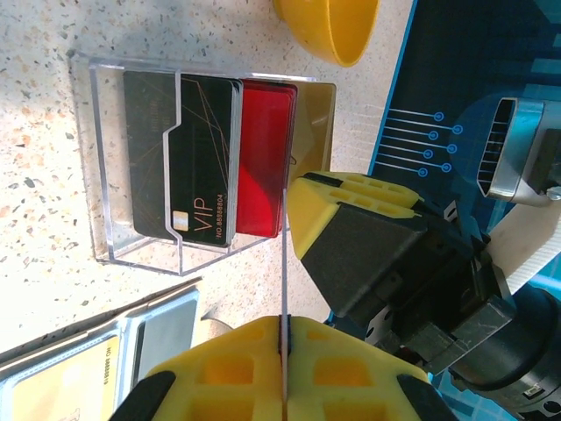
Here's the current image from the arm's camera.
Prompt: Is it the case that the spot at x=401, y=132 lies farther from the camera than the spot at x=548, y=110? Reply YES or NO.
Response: YES.

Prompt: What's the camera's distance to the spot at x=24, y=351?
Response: Somewhere near 163 millimeters.

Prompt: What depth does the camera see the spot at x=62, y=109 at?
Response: The spot at x=62, y=109 sits about 148 millimeters away.

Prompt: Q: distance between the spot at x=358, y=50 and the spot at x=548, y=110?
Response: Best guess: 186 millimeters.

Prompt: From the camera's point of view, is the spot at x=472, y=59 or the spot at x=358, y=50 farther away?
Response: the spot at x=472, y=59

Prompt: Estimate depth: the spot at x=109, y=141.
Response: The spot at x=109, y=141 sits about 172 millimeters away.

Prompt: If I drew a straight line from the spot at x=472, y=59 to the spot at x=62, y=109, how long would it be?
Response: Approximately 703 millimeters.

